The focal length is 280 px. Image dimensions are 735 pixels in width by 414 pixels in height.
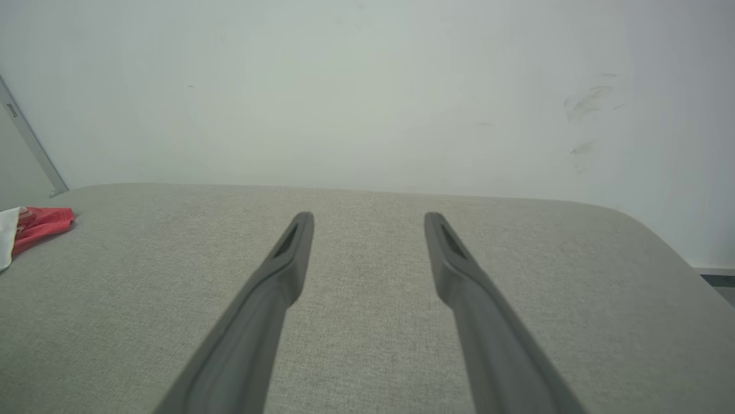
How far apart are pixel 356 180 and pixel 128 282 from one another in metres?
0.477

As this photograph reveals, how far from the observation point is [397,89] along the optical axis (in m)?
0.567

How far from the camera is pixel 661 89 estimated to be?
0.487m

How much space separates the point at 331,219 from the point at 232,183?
0.479 metres

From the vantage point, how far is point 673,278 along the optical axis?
0.295 metres

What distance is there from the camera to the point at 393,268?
309mm

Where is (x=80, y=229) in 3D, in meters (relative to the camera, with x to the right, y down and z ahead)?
(-0.439, 0.039, 0.408)

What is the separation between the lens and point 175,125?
69.0 centimetres

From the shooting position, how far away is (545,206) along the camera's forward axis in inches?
17.01

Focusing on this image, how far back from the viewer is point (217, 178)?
75.1cm

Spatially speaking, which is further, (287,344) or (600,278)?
(600,278)

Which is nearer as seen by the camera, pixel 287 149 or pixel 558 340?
pixel 558 340

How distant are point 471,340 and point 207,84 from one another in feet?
2.437

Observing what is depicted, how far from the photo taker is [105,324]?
0.260 m

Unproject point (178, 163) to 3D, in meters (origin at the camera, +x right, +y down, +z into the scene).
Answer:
(-0.510, -0.112, 0.749)

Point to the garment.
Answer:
[39,224]

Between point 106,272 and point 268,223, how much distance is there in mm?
195
